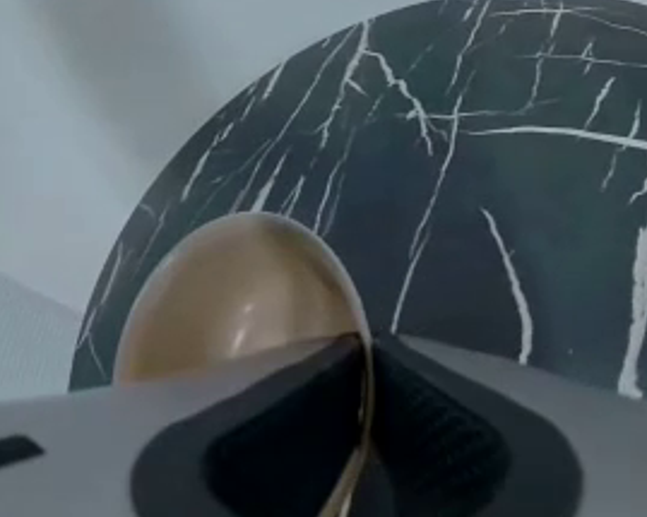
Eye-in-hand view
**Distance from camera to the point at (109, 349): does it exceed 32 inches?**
no

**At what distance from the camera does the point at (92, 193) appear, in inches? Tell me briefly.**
About 32.9 inches from the camera.

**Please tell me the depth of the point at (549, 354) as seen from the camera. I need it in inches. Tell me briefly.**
8.0 inches.

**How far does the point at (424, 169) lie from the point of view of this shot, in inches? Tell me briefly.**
Somewhere near 11.8 inches.

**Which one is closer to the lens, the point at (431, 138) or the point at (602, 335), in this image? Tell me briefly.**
The point at (602, 335) is in front.

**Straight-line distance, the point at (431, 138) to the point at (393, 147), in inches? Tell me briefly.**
About 1.5 inches, straight-line.

